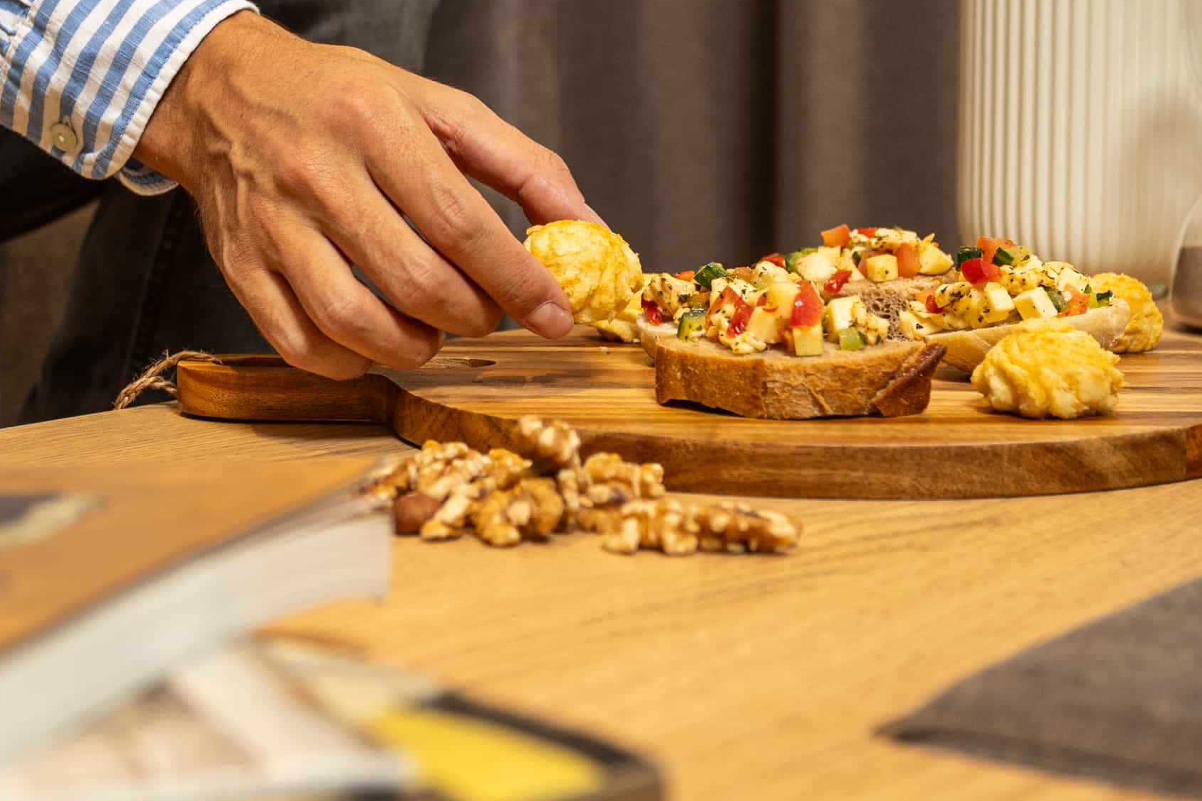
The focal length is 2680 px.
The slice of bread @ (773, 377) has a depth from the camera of 97.0 cm.
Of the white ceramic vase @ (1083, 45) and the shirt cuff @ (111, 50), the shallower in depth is the shirt cuff.
